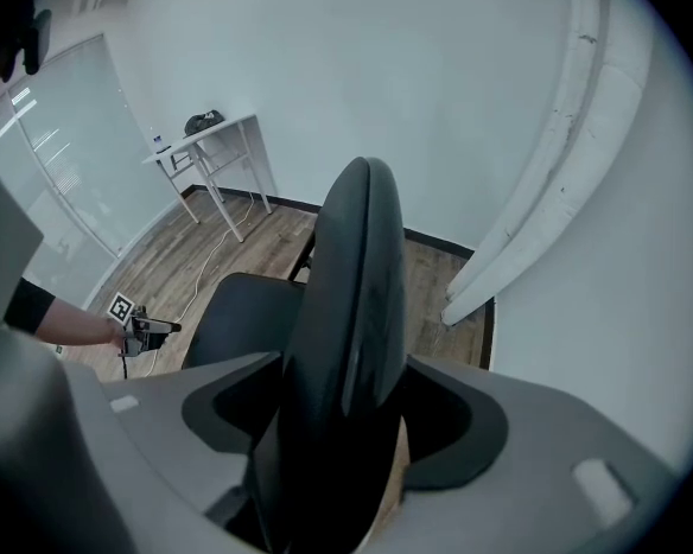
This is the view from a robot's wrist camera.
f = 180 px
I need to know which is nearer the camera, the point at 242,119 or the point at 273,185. The point at 242,119, by the look of it.
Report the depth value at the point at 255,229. Depth: 130.1 cm.
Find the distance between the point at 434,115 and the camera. 55.5 cm, roughly.
